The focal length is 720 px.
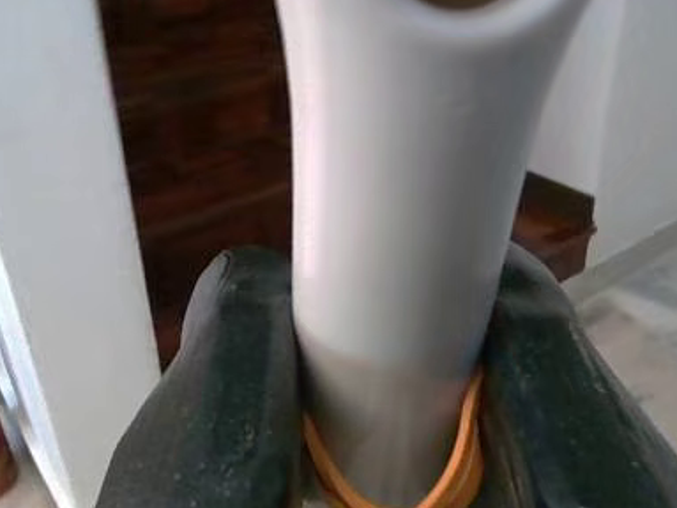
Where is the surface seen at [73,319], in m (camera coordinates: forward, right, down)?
(0.799, -0.296, 0.073)

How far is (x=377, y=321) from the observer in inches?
2.59

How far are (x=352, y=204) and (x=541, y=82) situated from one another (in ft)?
0.062

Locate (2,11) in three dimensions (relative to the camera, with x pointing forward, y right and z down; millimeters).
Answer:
(618, -296, -213)

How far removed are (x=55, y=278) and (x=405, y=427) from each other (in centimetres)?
76.2

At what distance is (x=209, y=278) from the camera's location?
8.5 centimetres

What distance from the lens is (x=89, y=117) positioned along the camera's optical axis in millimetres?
710

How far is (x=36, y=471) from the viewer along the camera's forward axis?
1.096m

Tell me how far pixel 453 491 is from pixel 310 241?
2.9 centimetres

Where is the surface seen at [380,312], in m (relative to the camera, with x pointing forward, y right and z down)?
(0.065, 0.004, 0.005)

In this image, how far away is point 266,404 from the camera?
62 mm

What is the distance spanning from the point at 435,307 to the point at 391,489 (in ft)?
0.078

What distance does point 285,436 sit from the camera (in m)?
0.061

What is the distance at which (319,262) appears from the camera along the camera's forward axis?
6.6 cm

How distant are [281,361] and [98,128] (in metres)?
0.710

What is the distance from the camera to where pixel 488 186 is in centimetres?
6.1

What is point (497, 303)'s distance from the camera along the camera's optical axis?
0.075m
